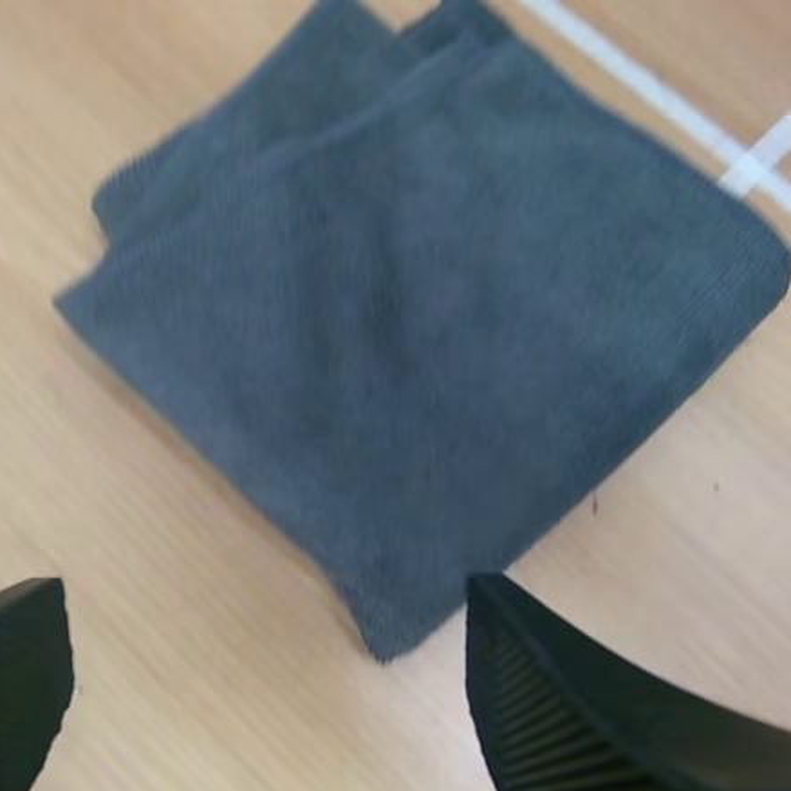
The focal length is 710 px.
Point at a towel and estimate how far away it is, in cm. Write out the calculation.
Position in the image: (437, 309)
Opposite edges: (241, 85), (604, 477)
Span in pixels = sqrt((604 - 241)^2 + (477 - 85)^2) = 534 px
Actual span: about 18.9 cm
Distance = focal length * actual span / span in pixels = 710 * 18.9 / 534 = 25.1 cm
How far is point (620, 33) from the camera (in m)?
0.306
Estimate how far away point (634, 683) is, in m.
0.075
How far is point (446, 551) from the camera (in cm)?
21.5
